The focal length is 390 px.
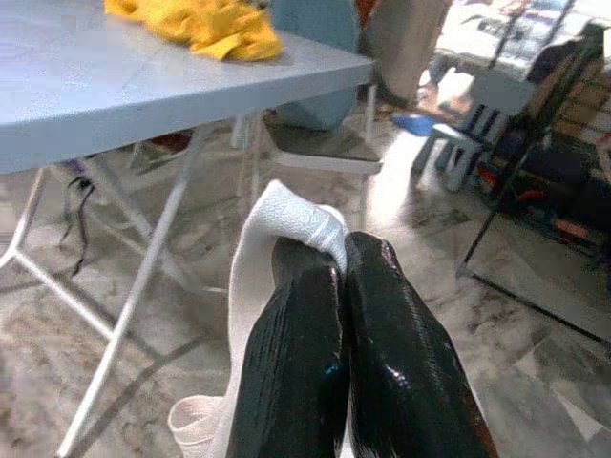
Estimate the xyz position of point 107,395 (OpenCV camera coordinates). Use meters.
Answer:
(-0.411, 0.339, 0.799)

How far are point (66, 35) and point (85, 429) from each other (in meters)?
0.687

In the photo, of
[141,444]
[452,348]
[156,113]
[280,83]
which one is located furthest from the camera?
[141,444]

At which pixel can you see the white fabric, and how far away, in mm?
(286, 216), 85 mm

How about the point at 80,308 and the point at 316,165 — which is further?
the point at 316,165

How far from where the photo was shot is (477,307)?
131.1 cm

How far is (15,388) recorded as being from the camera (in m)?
0.781

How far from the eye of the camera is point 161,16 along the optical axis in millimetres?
499

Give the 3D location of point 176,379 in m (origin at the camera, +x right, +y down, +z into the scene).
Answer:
(-0.287, 0.324, 0.849)

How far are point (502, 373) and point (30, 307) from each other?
1.259 metres

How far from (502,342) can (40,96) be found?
129.8 centimetres

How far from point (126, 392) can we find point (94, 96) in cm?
68.0

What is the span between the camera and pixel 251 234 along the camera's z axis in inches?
3.58

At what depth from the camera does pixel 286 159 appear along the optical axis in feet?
3.491

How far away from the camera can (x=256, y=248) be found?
0.303ft

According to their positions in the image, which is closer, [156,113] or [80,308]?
[156,113]

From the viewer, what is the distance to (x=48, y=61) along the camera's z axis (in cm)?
39.2

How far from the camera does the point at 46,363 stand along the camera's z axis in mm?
853
